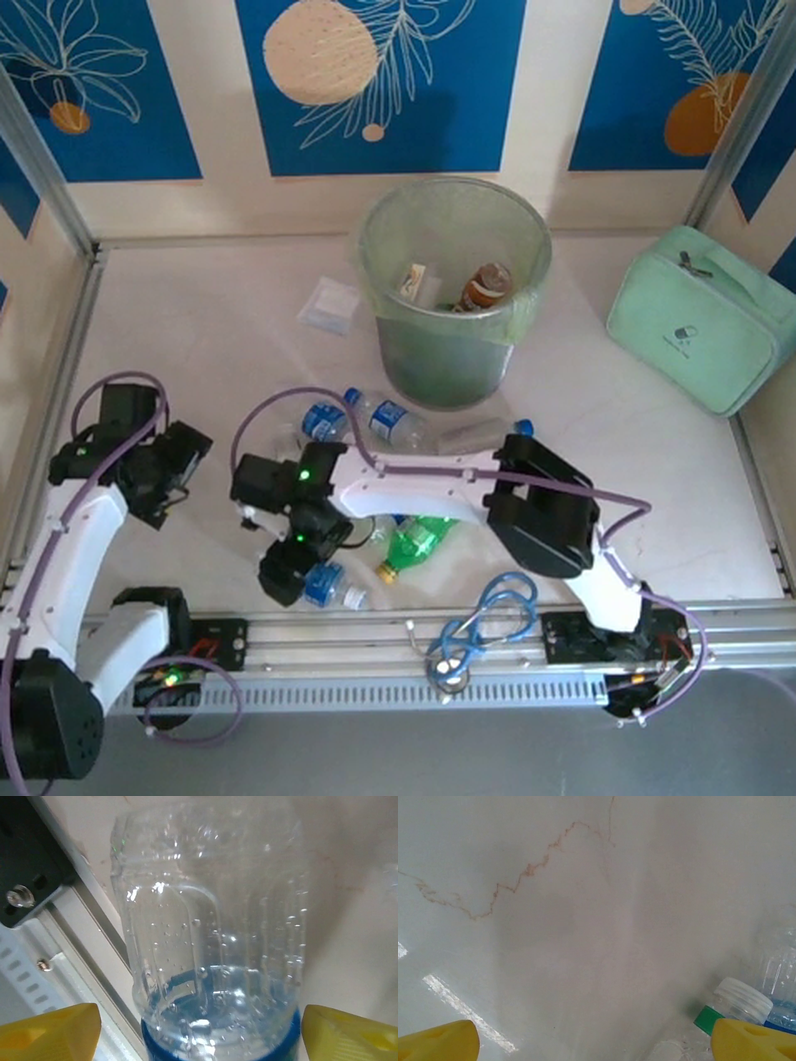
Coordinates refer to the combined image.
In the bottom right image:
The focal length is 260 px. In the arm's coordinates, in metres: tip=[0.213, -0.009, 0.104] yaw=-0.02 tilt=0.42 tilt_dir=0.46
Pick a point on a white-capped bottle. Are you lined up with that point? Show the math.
White-capped bottle: pixel (733, 1004)
Spot straight below the gripper: (544, 958)
Offset right in the picture ≈ 0.137 m
Offset up in the picture ≈ -0.046 m
Picture right, in the arm's axes = (cos(yaw), sin(yaw)) = (cos(-0.02), sin(-0.02)) = (1.000, -0.020)
Picture up, in the arm's axes = (-sin(yaw), cos(yaw)) = (0.020, 1.000)
Move = offset right × picture right + offset up × picture up = 0.137 × (1.000, -0.020) + (-0.046) × (0.020, 1.000) = (0.136, -0.049) m
Target = tip + move = (0.213, -0.009) + (0.136, -0.049) = (0.349, -0.058) m
Distance to move = √(0.136² + (-0.049)²) = 0.145 m
Lined up (within 0.02 m)? 0.145 ≥ 0.02, so no
